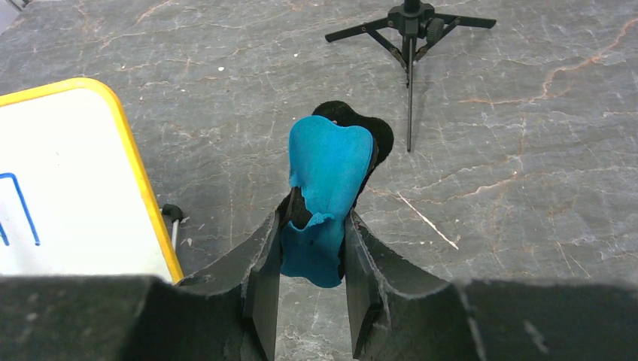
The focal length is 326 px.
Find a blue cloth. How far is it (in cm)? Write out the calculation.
Pixel: (327, 165)
Edge pixels: (289, 275), (352, 109)
Apparent size = √((352 − 289)² + (275 − 109)²) = 178 px
Physical size ≈ 7.6 cm
Distance from the camera = focal length × physical size / apparent size = 326 × 7.6 / 178 = 13.9 cm
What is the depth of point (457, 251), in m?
0.260
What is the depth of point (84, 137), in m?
0.198
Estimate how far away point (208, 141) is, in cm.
36.2
